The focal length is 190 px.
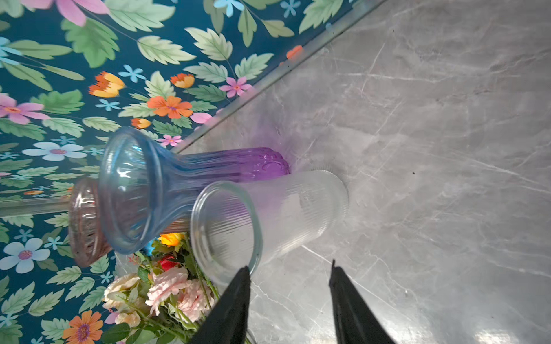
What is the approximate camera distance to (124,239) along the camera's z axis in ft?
0.57

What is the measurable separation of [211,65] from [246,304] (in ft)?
1.13

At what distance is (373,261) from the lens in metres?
0.26

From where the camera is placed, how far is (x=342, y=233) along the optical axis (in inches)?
11.21

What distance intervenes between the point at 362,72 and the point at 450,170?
0.546ft

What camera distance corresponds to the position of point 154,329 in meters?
0.47

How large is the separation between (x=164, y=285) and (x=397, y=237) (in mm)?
394

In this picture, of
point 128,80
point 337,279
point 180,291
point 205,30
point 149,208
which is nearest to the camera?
point 337,279

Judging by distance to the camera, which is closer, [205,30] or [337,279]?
[337,279]

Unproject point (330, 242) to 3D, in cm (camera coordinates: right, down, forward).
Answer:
(8.5, 10.0, 29.4)

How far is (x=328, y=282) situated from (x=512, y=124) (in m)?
0.29

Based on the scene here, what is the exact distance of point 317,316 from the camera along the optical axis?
0.30 metres

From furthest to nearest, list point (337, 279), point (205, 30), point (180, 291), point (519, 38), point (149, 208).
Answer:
point (180, 291)
point (205, 30)
point (519, 38)
point (149, 208)
point (337, 279)

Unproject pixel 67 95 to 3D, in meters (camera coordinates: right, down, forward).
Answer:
(-0.319, -0.112, 0.322)

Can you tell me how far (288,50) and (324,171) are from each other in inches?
8.40

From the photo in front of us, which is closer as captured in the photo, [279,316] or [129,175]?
[129,175]

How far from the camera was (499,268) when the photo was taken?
194 mm

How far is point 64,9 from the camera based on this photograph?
0.22 meters

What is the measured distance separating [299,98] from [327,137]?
0.08 metres

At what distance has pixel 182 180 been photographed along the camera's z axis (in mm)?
186

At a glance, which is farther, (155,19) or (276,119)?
(276,119)

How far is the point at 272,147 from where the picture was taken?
1.164 feet

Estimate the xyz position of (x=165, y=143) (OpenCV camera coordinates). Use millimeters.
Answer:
(-280, -71, 521)
